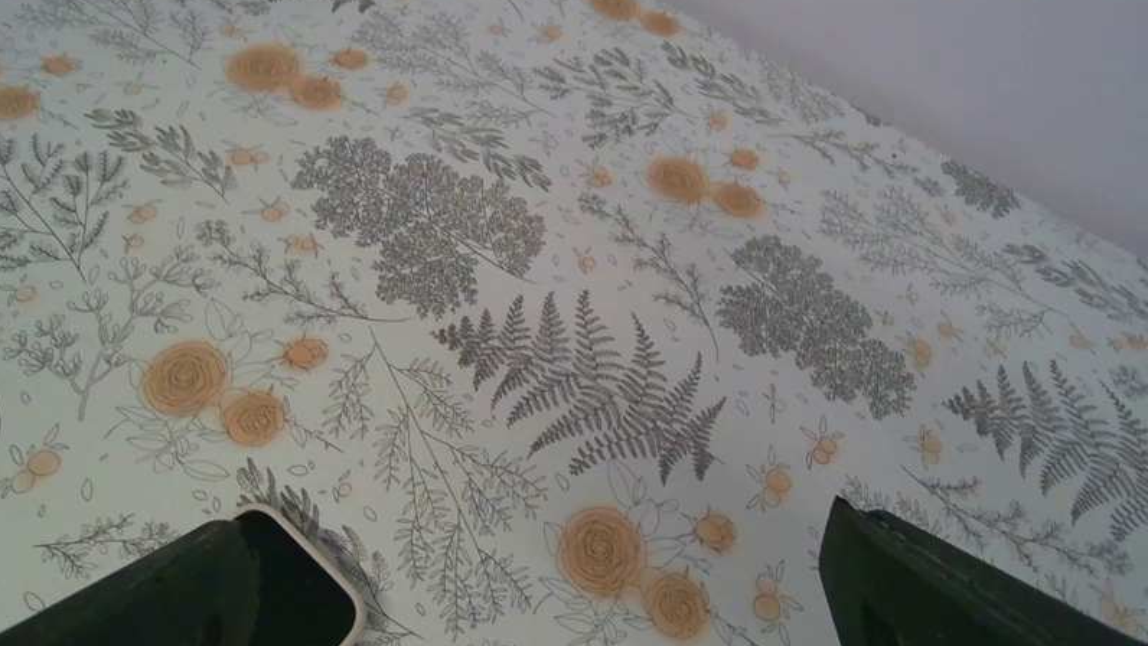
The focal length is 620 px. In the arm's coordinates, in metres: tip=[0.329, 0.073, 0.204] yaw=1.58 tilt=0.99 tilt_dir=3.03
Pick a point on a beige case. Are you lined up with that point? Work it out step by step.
Beige case: pixel (270, 512)
Where the gripper would land if it went straight down: (477, 643)
Gap right in the picture ~ -0.093 m
Gap up in the picture ~ 0.048 m
Picture right, in the arm's axes = (cos(yaw), sin(yaw)) = (cos(1.58), sin(1.58)) = (-0.009, 1.000)
Picture up, in the arm's axes = (-sin(yaw), cos(yaw)) = (-1.000, -0.009)
Move = gap right * picture right + gap up * picture up = -0.093 * (-0.009, 1.000) + 0.048 * (-1.000, -0.009) = (-0.047, -0.093) m
Target = tip + move = (0.329, 0.073) + (-0.047, -0.093) = (0.282, -0.020) m
Length of the move = sqrt((-0.047)**2 + (-0.093)**2) = 0.104 m
Lined up (within 0.02 m)? 0.104 >= 0.02, so no
